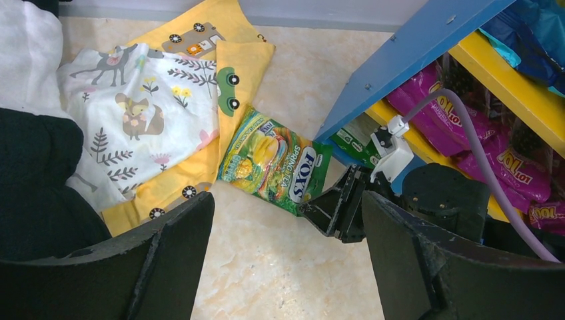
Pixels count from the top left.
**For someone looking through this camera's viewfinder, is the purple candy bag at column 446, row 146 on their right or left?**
Right.

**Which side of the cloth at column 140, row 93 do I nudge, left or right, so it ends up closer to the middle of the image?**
Left.

